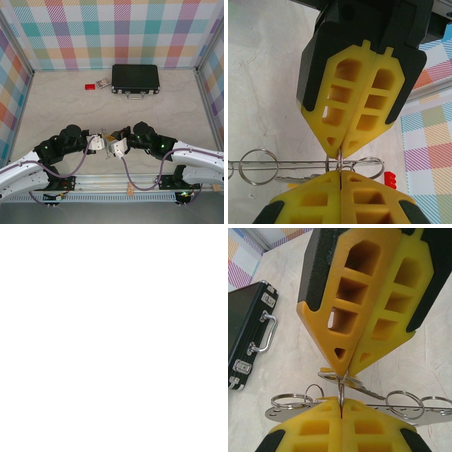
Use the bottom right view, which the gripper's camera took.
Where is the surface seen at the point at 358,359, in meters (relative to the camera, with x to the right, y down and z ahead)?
(0.008, 0.009, 0.083)

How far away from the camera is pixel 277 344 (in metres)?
0.46

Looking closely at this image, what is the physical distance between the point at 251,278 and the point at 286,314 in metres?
0.40

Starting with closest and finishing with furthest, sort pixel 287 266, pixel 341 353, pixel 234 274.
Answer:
pixel 341 353 → pixel 287 266 → pixel 234 274

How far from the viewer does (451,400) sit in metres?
0.23

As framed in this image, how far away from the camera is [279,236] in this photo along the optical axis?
2.565 ft

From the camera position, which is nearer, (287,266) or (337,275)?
(337,275)

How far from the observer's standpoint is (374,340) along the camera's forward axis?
0.262ft

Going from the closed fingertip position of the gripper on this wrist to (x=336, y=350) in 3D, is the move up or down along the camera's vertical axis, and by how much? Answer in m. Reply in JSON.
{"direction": "up", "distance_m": 0.031}

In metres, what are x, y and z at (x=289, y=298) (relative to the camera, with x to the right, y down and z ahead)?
(-0.142, -0.119, 0.520)

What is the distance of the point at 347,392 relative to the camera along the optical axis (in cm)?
30.7

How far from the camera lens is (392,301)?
82 mm

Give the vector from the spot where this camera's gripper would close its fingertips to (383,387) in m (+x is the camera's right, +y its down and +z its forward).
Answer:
(0.066, 0.037, 0.188)

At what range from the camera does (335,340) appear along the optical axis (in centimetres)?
7.6

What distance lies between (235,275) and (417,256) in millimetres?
803

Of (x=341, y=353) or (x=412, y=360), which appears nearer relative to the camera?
(x=341, y=353)

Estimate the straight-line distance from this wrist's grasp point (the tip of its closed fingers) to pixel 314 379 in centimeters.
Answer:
26.8

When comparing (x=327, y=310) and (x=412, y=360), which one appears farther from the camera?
(x=412, y=360)

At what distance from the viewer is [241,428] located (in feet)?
1.29

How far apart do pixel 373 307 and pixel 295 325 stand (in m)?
0.40

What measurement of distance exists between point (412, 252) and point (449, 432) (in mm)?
234

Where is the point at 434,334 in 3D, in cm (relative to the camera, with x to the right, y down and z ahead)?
(14.4, -0.8, 27.7)

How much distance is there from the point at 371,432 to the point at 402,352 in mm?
234

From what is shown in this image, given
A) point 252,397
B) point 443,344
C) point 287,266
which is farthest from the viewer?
point 287,266

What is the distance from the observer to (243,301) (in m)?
0.51

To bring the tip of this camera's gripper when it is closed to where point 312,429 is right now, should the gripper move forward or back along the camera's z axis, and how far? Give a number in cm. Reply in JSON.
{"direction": "back", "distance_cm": 2.0}

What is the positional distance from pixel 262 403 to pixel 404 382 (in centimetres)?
30.0
